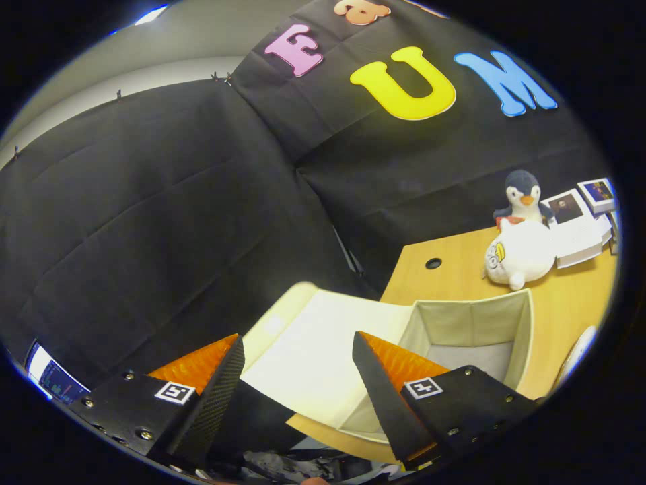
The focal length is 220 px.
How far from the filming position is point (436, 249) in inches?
27.99

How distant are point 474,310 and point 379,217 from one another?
0.69 metres

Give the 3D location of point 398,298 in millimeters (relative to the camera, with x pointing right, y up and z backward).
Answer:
(225, -184, -601)

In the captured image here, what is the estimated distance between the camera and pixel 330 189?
0.94m

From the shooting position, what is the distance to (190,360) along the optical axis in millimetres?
86

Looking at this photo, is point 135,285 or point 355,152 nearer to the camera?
point 135,285

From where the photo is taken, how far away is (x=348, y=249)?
1.10m

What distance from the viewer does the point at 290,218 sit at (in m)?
0.84

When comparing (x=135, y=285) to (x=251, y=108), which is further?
(x=251, y=108)

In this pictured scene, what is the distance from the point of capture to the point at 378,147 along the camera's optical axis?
720mm

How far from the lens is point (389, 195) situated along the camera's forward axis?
819mm

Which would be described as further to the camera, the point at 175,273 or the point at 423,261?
the point at 423,261

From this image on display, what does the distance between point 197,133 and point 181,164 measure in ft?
0.56

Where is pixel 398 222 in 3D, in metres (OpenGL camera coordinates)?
(0.309, 0.094, -0.870)

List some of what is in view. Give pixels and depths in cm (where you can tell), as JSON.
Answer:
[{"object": "white plush toy", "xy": [521, 254]}, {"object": "beige fabric storage box", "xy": [469, 321], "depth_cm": 26.2}, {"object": "wooden table", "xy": [566, 303]}, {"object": "penguin plush", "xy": [523, 195]}, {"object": "small screen", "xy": [55, 380]}, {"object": "shoe", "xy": [575, 353]}]

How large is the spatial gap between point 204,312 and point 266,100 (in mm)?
1006

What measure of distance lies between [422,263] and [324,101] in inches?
30.12

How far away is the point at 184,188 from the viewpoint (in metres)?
0.55
